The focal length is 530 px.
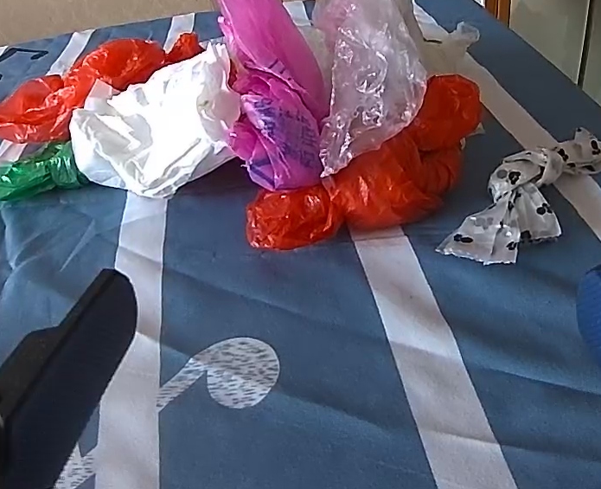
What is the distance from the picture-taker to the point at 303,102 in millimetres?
265

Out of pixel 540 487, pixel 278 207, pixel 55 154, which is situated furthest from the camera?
pixel 55 154

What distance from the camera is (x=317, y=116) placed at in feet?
0.88

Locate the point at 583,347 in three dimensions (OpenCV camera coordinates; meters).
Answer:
(0.126, 0.053, 0.216)

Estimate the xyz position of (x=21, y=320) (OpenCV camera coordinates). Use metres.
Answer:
(-0.149, 0.048, 0.257)

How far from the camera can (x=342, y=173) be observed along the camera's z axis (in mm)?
269

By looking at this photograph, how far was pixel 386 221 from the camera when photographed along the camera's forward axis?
0.28 m

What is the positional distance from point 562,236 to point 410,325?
105 mm

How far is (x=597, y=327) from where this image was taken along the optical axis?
0.10 meters

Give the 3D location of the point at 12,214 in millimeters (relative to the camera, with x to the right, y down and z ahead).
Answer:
(-196, -11, 325)

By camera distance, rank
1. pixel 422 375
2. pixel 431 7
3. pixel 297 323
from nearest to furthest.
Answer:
pixel 422 375 → pixel 297 323 → pixel 431 7

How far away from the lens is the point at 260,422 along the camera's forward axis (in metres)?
0.21

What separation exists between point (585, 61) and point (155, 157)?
163.0 cm

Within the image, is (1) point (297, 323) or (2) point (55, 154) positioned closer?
(1) point (297, 323)

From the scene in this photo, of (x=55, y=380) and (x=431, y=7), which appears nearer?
(x=55, y=380)

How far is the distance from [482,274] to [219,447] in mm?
151

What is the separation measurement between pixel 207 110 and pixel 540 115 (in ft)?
0.82

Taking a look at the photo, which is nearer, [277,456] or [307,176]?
[277,456]

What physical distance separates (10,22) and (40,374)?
110.3 centimetres

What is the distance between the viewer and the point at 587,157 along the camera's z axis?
12.04 inches

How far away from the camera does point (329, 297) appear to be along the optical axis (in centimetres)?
25.9

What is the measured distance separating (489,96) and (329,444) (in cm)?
30.5

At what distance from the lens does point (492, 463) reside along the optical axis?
18.6cm
